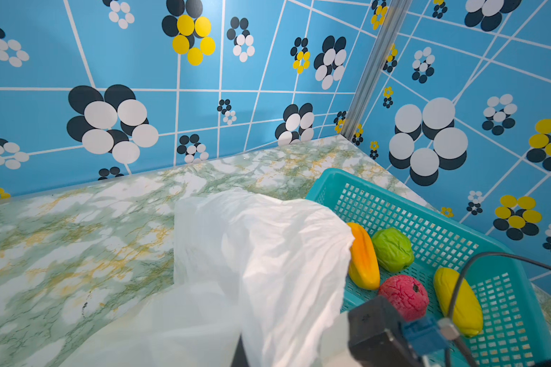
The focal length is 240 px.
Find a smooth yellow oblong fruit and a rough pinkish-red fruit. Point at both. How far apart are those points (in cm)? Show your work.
Smooth yellow oblong fruit: pixel (363, 270), depth ≈ 41.3 cm
Rough pinkish-red fruit: pixel (401, 289), depth ≈ 37.4 cm
Difference in the image plane ≈ 4.5 cm
Depth difference = 41.3 − 37.4 = 3.9 cm
Straight-line distance = √(difference in the image plane² + depth difference²) = √(4.5² + 3.9²) = 6.0 cm
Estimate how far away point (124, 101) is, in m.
0.482
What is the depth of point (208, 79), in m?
0.540
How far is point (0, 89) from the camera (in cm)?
38.5
